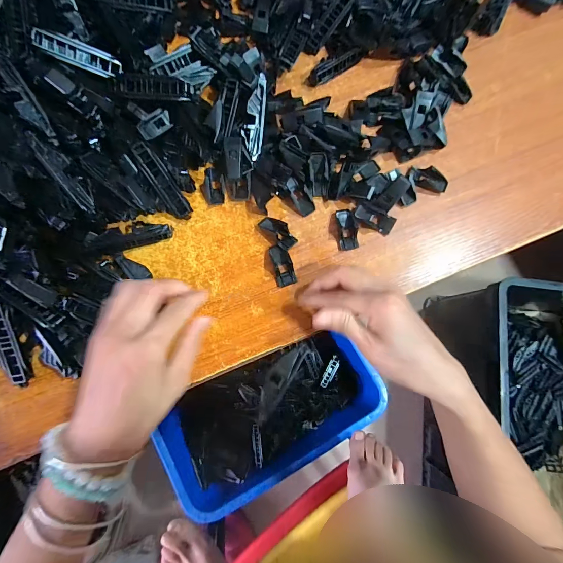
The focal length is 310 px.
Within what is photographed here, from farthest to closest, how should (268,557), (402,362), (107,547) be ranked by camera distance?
(107,547) > (268,557) > (402,362)

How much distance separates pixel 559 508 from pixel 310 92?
1.085m

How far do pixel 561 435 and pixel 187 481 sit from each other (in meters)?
0.895

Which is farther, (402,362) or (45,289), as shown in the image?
(45,289)

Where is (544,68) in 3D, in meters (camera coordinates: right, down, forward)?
(0.311, -0.253, 0.368)

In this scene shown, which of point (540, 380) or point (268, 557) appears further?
point (540, 380)

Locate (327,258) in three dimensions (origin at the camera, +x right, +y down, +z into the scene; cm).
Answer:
(4.7, -2.3, 31.6)

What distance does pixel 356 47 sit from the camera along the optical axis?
342 mm

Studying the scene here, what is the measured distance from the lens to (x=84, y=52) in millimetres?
289

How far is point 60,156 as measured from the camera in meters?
0.268

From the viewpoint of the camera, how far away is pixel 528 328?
32.70 inches

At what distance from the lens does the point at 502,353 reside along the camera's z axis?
0.588 metres

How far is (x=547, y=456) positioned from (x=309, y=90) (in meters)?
1.019

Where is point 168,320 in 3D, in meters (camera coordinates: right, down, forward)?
(-0.082, 0.028, 0.225)

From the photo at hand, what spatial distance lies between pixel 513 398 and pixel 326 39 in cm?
88.5

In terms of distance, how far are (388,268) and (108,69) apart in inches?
13.18

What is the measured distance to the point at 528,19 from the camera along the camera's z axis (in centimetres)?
37.2

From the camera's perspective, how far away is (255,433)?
0.616 metres

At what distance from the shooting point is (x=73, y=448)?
0.202m

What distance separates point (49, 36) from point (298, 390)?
0.624m

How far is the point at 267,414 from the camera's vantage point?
24.75 inches

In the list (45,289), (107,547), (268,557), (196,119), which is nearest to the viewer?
(45,289)

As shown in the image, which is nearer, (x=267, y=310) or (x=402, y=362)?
(x=402, y=362)
